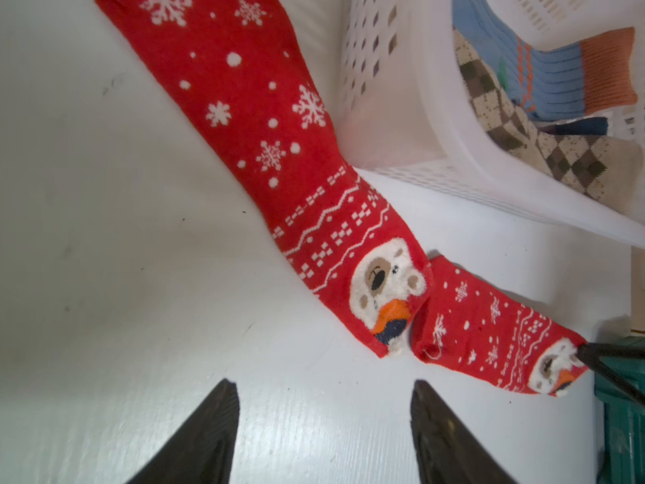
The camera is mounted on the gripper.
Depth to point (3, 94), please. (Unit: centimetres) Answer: 10.3 cm.
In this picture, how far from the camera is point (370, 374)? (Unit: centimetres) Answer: 18.8 cm.
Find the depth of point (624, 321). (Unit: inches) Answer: 18.4 in.
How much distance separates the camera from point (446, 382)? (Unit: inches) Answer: 9.0 in.
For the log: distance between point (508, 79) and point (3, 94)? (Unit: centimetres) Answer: 34.6 cm.
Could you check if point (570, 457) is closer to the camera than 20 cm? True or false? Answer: False.
